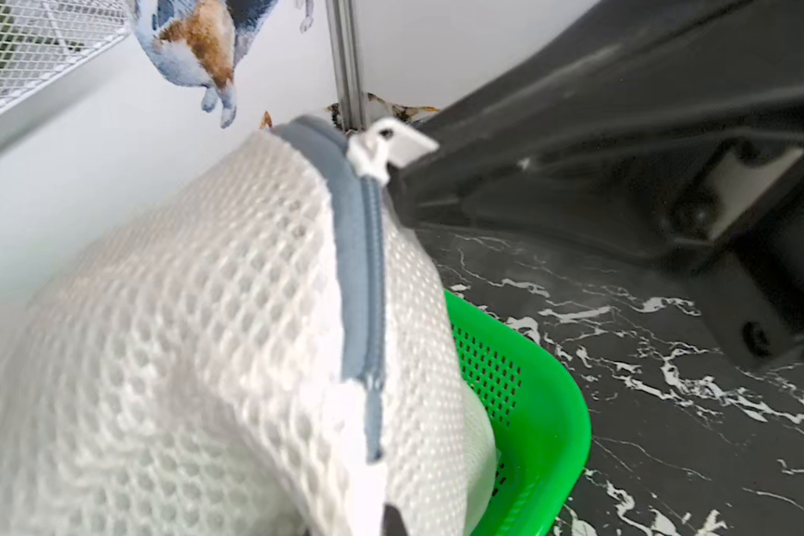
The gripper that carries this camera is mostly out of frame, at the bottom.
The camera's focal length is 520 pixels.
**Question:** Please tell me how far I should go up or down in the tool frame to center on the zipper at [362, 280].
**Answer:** up: 0.040 metres

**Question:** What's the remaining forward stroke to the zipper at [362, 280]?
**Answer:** 0.017 metres

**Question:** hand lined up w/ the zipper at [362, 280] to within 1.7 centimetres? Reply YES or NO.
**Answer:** NO

